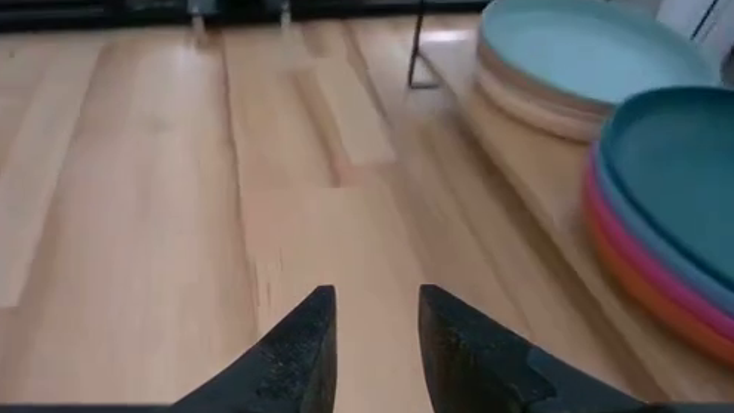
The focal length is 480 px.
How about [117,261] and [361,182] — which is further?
[361,182]

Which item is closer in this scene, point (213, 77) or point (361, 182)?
point (361, 182)

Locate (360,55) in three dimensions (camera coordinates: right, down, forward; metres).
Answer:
(-0.008, -0.170, 0.548)

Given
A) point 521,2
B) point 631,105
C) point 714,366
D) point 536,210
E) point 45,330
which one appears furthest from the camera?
point 521,2

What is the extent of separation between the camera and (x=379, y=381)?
0.845 ft

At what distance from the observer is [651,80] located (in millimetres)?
414

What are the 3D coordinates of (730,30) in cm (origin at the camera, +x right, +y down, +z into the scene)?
(164.3, -79.7, 228.1)

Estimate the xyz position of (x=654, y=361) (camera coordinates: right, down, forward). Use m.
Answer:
(0.139, 0.075, 0.236)

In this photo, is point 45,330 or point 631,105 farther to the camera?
point 631,105

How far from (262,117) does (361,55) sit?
0.17m

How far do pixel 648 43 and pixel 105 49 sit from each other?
21.30 inches

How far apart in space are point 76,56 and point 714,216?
573 millimetres

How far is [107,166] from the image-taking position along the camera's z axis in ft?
1.22

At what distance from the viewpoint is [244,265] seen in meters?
0.31

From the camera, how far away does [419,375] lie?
0.26 metres

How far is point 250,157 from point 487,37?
21.1cm

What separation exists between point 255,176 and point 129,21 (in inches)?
12.75

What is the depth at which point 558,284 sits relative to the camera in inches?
12.63

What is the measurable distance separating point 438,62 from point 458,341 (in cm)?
40.4

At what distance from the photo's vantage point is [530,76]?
0.35 m

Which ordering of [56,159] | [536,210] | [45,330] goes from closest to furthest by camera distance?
[45,330] → [536,210] → [56,159]

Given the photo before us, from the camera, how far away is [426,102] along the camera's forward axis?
482mm

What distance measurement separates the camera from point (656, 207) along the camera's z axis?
0.871 ft
